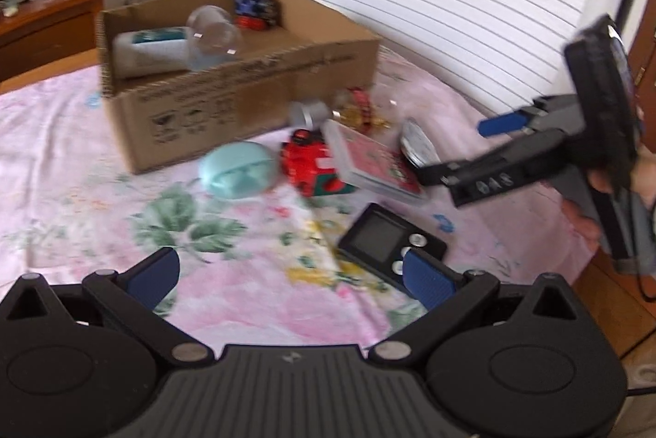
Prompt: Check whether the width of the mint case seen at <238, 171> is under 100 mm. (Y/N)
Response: Y.

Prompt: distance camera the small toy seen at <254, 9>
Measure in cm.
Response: Estimated at 43.3 cm.

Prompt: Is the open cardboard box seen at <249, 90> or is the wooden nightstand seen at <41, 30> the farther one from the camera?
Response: My answer is the wooden nightstand.

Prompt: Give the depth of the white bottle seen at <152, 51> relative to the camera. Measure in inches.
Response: It's about 12.4 in away.

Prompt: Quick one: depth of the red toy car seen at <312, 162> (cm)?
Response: Roughly 25.4 cm from the viewpoint.

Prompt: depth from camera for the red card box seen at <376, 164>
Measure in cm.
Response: Estimated at 24.6 cm.

